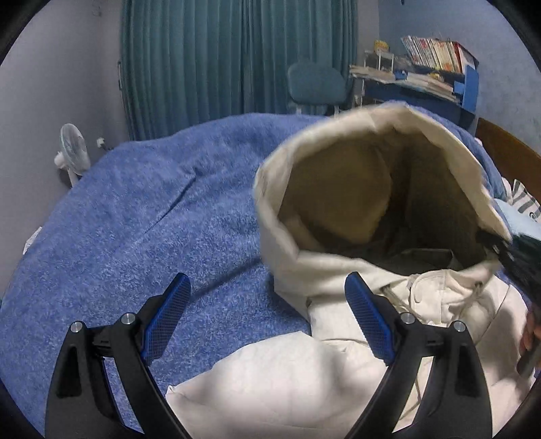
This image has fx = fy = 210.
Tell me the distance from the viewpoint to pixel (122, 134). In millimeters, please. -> approximately 1668 mm
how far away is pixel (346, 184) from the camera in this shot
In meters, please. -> approximately 0.195 m
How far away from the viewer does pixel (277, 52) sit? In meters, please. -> approximately 1.415 m
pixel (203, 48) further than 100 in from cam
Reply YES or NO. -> NO
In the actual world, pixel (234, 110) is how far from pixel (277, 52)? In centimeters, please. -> approximately 70.6 cm
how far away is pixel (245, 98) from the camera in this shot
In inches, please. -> approximately 66.5 in
